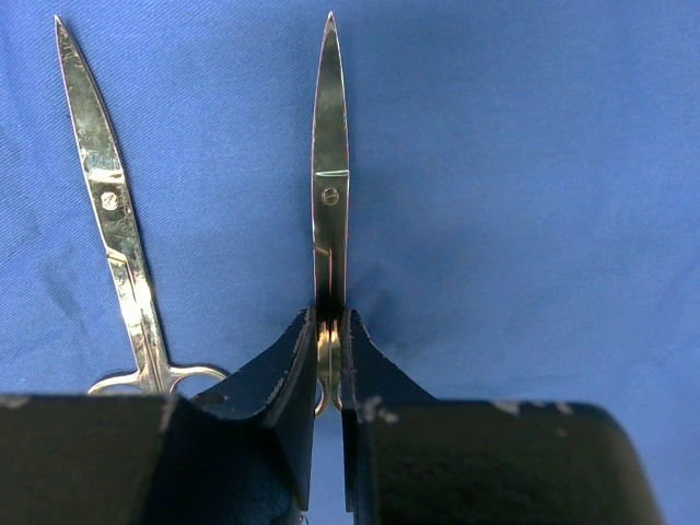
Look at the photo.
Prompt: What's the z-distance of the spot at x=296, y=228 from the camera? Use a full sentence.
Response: In camera coordinates, the spot at x=296, y=228 has a depth of 14 centimeters.

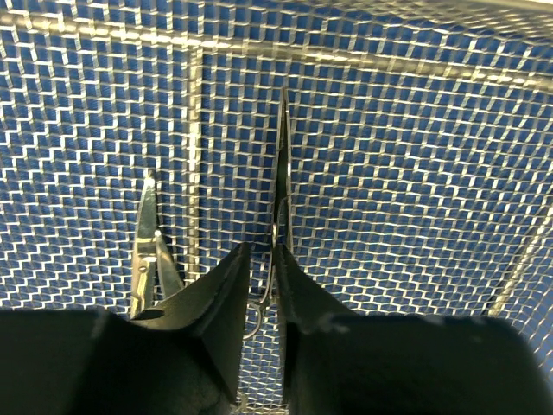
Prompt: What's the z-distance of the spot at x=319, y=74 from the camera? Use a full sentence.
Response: In camera coordinates, the spot at x=319, y=74 has a depth of 12 centimeters.

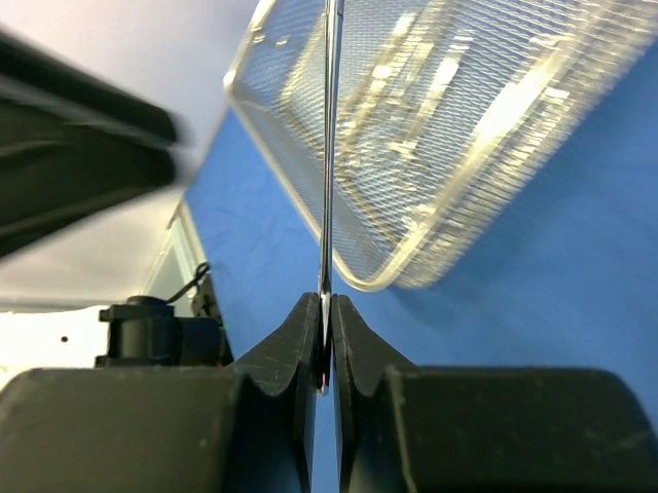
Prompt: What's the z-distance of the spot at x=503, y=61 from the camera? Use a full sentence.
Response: In camera coordinates, the spot at x=503, y=61 has a depth of 28 centimeters.

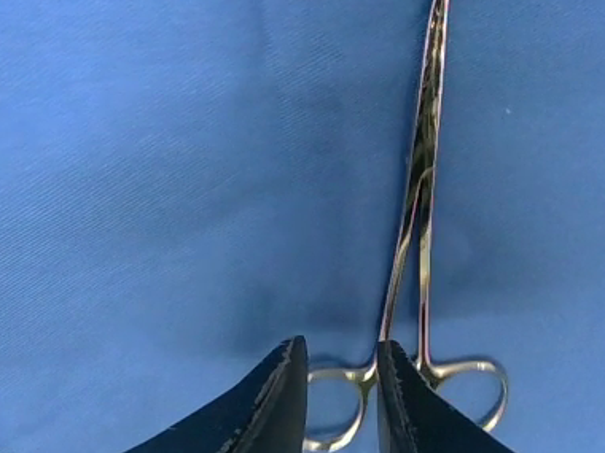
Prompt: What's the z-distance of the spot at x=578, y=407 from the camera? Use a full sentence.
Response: In camera coordinates, the spot at x=578, y=407 has a depth of 18 centimeters.

